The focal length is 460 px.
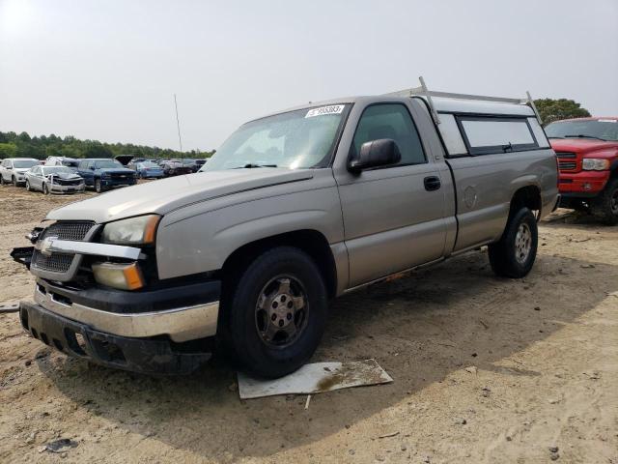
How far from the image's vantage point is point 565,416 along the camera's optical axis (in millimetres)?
2508

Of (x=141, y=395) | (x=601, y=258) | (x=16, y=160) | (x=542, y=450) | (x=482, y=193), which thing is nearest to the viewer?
(x=542, y=450)

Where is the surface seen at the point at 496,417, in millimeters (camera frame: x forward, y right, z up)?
(2523, 1023, -1007)

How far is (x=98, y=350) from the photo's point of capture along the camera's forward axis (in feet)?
8.15

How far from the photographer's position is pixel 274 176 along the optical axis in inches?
116

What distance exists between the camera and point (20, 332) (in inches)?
151

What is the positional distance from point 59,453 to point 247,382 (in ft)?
3.49

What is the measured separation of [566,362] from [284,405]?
1951 millimetres

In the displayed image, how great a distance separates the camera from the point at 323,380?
2.93 m

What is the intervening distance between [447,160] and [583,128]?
7.26 m

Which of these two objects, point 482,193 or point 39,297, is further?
point 482,193

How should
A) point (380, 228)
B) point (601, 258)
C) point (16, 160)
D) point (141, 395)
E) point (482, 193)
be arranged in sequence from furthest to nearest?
point (16, 160) → point (601, 258) → point (482, 193) → point (380, 228) → point (141, 395)

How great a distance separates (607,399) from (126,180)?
21.2 metres

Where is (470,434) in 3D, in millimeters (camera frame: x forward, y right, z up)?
(2379, 831, -1039)

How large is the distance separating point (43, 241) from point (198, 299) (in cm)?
115

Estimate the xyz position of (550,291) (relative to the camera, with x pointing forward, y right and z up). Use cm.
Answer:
(470, 245, -60)

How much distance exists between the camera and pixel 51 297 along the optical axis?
277 centimetres

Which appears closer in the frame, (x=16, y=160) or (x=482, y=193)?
(x=482, y=193)

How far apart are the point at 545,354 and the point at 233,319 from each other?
223 centimetres

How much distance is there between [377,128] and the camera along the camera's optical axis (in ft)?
11.9

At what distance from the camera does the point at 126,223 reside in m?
2.46

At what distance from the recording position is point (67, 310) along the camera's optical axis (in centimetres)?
263

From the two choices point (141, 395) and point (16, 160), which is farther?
point (16, 160)
